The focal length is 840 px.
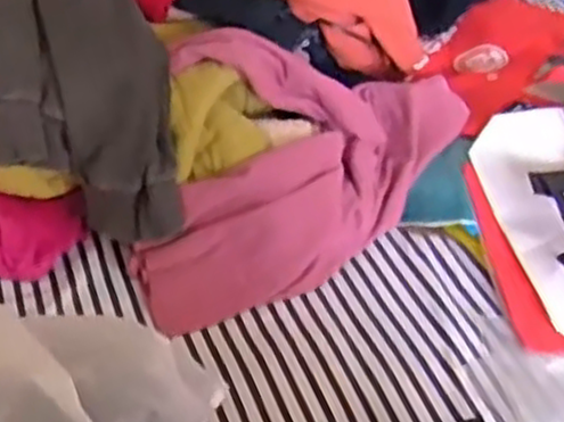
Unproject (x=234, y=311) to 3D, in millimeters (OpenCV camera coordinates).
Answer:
(-52, 104, 876)

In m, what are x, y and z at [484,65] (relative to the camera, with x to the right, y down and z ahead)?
(0.280, -0.207, 1.215)

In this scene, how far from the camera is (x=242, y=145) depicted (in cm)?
89.0

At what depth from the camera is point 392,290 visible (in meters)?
0.938

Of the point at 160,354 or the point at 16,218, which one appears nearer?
the point at 160,354

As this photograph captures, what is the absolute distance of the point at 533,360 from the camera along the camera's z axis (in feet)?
2.873

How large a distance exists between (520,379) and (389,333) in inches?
5.13

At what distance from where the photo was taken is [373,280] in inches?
37.25

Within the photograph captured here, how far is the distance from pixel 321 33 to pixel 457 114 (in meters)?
0.198

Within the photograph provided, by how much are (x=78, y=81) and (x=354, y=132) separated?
0.332m

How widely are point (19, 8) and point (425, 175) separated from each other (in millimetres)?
519

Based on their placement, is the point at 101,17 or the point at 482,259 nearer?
the point at 101,17

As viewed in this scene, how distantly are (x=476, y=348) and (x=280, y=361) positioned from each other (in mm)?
203

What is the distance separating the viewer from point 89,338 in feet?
1.878

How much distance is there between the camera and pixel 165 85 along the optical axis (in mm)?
859

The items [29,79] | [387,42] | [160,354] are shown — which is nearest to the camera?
[160,354]

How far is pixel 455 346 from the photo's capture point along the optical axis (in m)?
0.878

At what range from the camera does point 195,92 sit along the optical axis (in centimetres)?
86.1

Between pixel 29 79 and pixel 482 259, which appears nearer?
pixel 29 79

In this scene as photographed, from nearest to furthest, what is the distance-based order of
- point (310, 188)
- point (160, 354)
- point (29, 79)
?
point (160, 354) < point (29, 79) < point (310, 188)

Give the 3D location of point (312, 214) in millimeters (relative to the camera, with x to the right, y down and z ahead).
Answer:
(30, 3, 914)

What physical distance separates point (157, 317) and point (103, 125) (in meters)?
0.206

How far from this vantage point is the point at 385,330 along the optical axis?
2.913 feet
